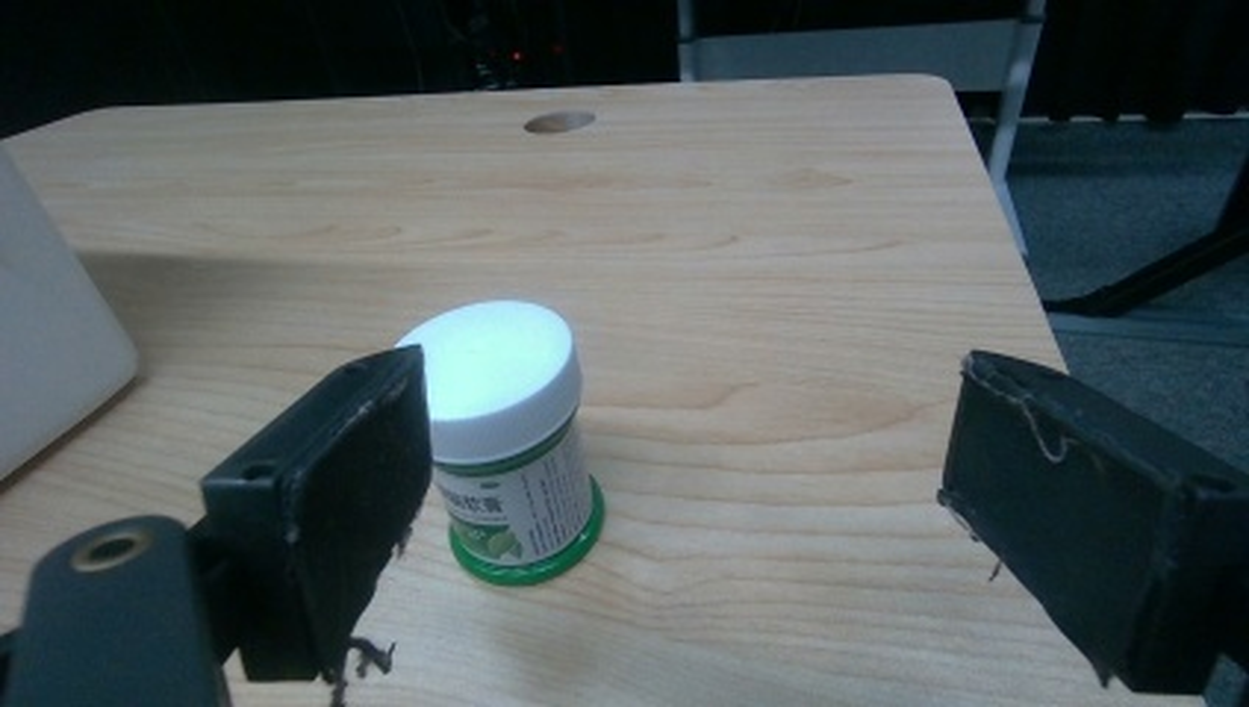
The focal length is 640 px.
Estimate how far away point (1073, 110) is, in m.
2.004
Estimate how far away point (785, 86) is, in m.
0.446
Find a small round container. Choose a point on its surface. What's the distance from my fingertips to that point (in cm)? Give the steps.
Where the fingertips would meet: at (674, 390), depth ≈ 11.2 cm
Small round container: at (522, 493), depth ≈ 13.3 cm
Forward = object depth - fingertip depth = 13.3 - 11.2 = 2.1 cm
Right of the fingertips ≈ -3.0 cm
Down from the fingertips ≈ 2.3 cm
Total distance = √(forward² + right² + down²) = √(2.1² + (-3.0)² + 2.3²) = 4.3 cm
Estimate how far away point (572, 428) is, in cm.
13.8
